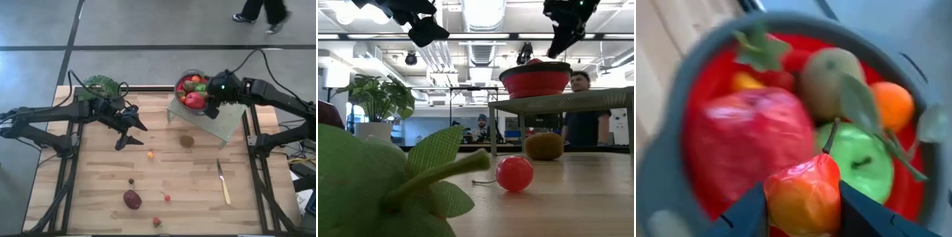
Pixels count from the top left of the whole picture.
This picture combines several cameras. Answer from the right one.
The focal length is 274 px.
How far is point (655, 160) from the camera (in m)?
0.141
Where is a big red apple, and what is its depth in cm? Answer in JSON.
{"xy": [743, 138], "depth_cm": 13.3}
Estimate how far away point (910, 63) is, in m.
0.232
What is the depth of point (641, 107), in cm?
36.3
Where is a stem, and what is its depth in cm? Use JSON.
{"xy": [831, 137], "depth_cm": 18.8}
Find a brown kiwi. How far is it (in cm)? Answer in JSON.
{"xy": [827, 76], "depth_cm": 18.9}
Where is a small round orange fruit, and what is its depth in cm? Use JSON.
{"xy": [895, 104], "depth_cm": 20.4}
